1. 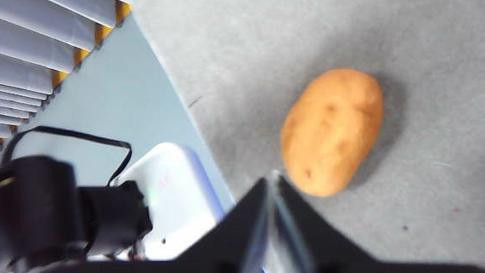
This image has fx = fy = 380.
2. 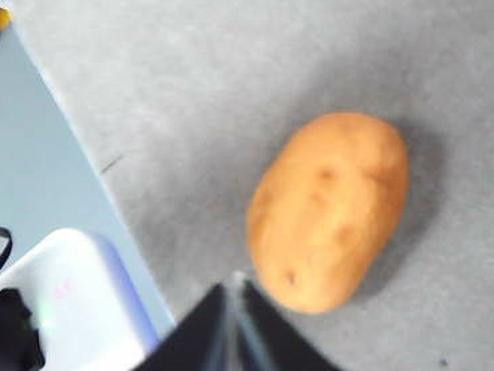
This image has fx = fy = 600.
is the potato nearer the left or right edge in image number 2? right
